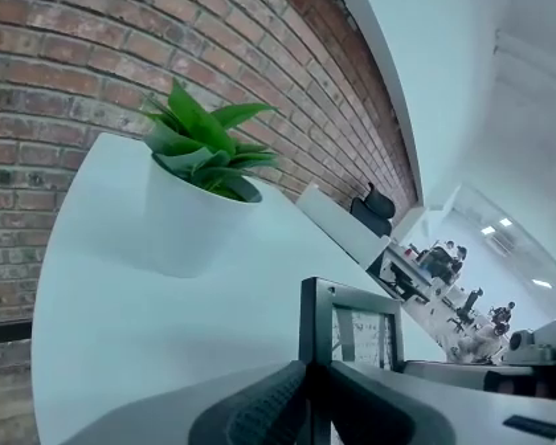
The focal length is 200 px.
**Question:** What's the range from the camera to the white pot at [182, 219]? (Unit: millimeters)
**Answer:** 153

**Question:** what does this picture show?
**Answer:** it's a wide, warped view from a gripper of a white table with a potted plant and a dark frame, with a brick wall and an office-like room behind.

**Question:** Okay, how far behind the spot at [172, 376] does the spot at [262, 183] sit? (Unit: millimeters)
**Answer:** 672

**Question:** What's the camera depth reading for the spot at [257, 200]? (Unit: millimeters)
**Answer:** 212

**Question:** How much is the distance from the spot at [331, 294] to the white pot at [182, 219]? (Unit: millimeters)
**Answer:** 123

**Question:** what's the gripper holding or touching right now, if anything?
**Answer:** a dark frame, by the looks of it

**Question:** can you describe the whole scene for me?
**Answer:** a white table stands by a brick wall, with a leafy green plant in a white pot on top. a dark-framed object is right by the gripper's black fingers at the bottom. off to the right there's an office-like area with a black chair, desks and ceiling lights.

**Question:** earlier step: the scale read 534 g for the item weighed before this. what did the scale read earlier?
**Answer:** it read 534 g.

